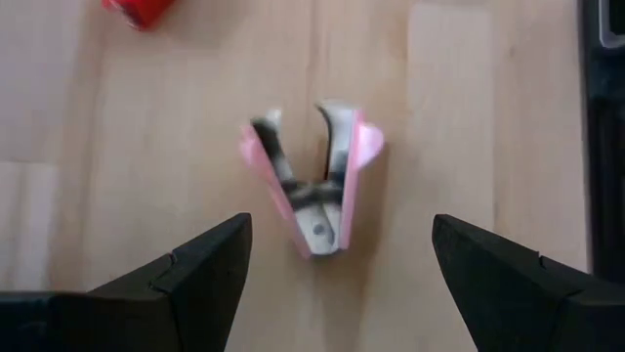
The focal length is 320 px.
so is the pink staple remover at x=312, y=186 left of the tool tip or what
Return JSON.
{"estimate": true}

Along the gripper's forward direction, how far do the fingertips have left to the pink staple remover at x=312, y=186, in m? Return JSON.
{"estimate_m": 0.012}

